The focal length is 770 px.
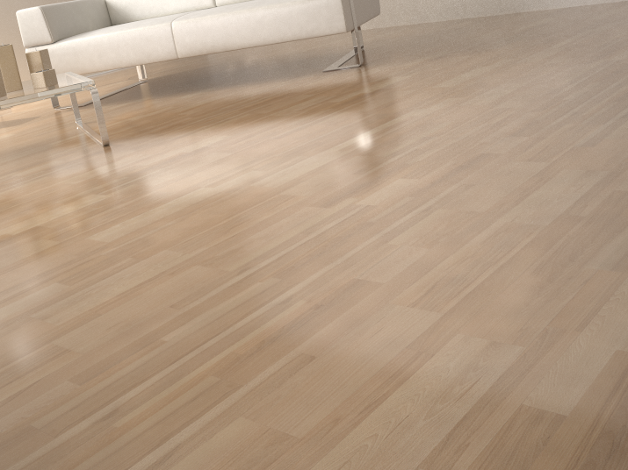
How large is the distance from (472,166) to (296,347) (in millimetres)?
823

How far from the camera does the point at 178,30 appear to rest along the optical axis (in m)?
3.70

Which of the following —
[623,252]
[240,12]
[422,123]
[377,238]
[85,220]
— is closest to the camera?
[623,252]

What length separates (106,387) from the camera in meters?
1.10

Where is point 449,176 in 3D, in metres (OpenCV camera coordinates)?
(0.30, -0.13, 1.72)

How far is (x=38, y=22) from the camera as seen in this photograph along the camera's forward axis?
12.8 feet

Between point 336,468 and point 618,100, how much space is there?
5.29 feet

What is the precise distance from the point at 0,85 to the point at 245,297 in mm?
1941

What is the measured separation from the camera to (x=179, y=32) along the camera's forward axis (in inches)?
146

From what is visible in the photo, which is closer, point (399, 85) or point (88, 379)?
point (88, 379)

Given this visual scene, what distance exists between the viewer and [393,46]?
4.21 metres

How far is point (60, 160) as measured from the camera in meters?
2.74

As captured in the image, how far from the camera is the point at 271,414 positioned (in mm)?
961

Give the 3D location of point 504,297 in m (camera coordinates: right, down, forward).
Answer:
(0.27, 0.09, 1.13)

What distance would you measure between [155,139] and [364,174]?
1184 mm

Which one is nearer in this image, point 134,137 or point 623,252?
point 623,252

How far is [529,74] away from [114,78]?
11.6ft

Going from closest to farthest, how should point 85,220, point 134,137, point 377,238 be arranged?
point 377,238, point 85,220, point 134,137

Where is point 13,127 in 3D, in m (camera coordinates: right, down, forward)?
(-1.52, -0.54, 3.84)

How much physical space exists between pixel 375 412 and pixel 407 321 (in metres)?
0.22

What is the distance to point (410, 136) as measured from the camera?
214 cm

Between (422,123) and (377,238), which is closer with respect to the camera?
(377,238)

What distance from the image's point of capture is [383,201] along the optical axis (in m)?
1.64
